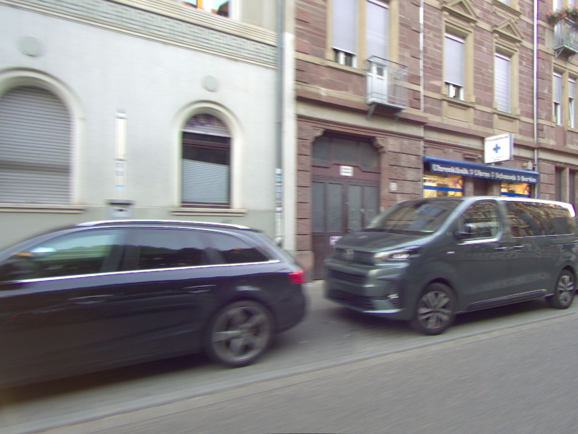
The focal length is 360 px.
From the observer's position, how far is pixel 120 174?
662cm

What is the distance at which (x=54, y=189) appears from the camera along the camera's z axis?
21.1 ft

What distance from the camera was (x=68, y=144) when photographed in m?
6.48

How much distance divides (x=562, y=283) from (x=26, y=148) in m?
9.58

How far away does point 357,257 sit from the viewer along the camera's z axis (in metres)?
4.77

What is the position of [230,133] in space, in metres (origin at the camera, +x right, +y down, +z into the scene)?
(-1.25, -1.73, 7.75)

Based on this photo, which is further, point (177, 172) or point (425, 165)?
point (425, 165)

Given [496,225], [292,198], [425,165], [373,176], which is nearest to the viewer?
[496,225]

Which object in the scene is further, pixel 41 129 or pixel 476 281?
pixel 41 129

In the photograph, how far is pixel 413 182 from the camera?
9.68m

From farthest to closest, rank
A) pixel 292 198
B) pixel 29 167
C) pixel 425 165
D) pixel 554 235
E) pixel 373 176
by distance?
pixel 425 165, pixel 373 176, pixel 292 198, pixel 29 167, pixel 554 235

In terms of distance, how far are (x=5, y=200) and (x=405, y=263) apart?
20.1ft

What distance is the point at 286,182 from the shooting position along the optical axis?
7.99 m

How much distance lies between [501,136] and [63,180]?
11.4m

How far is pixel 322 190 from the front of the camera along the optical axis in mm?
8666

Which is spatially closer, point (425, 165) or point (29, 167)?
point (29, 167)

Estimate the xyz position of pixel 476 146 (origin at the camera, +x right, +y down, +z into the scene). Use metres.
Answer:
(6.03, -2.16, 11.10)

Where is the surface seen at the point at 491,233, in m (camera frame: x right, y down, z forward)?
(3.05, 0.24, 5.19)

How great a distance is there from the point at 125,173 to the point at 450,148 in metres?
8.86

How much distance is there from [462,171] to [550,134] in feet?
17.7

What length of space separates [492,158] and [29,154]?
38.7ft

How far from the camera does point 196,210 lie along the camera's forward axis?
7.18 meters

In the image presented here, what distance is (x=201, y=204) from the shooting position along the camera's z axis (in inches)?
300
